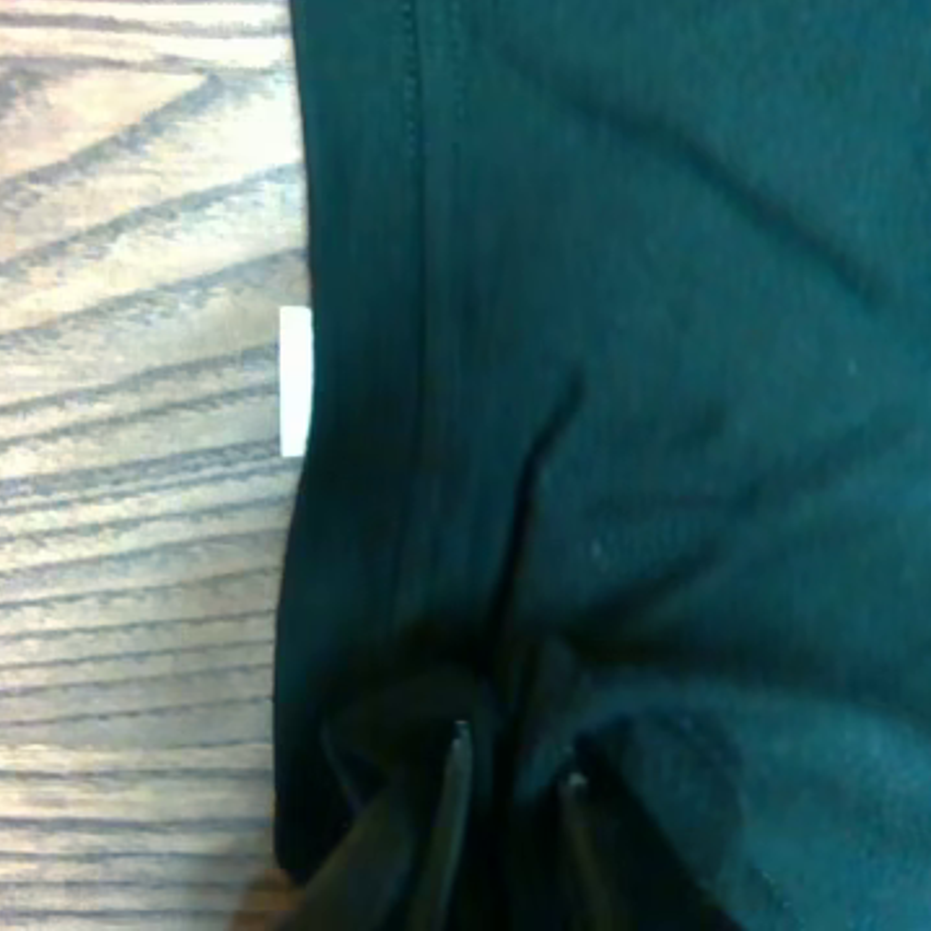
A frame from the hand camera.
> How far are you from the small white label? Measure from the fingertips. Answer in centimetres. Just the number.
8.9
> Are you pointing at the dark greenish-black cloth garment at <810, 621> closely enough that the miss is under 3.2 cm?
no
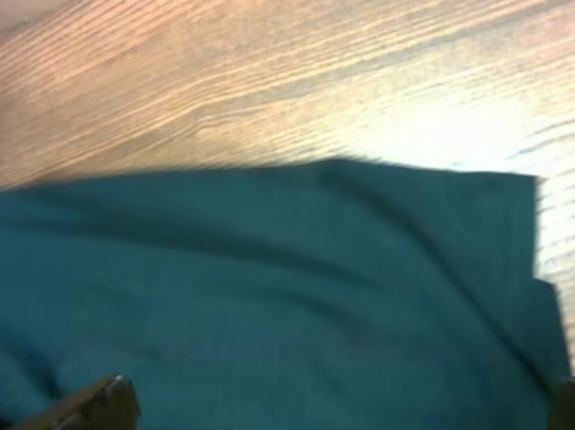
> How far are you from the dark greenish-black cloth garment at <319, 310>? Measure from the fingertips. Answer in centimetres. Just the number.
24.7
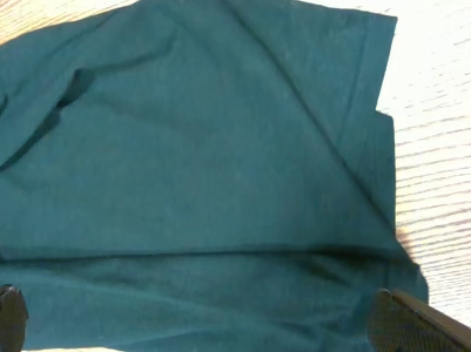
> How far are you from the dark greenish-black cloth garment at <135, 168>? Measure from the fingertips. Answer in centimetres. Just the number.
24.5
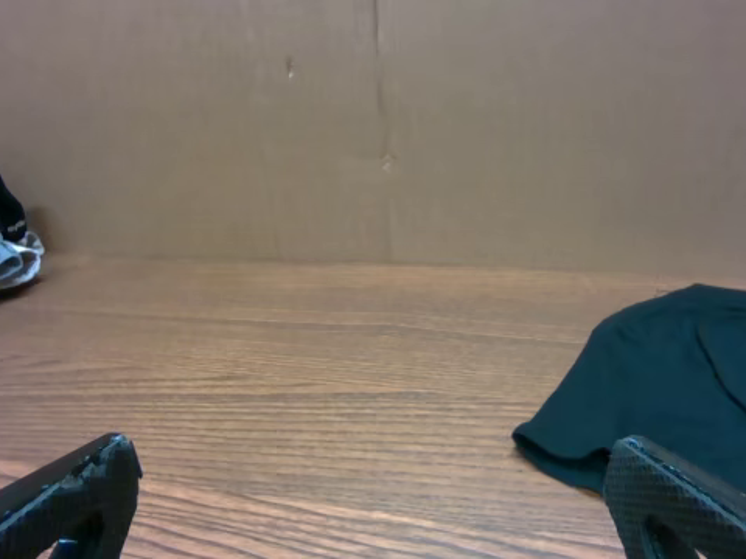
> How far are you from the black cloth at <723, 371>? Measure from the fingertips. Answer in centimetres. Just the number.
41.3
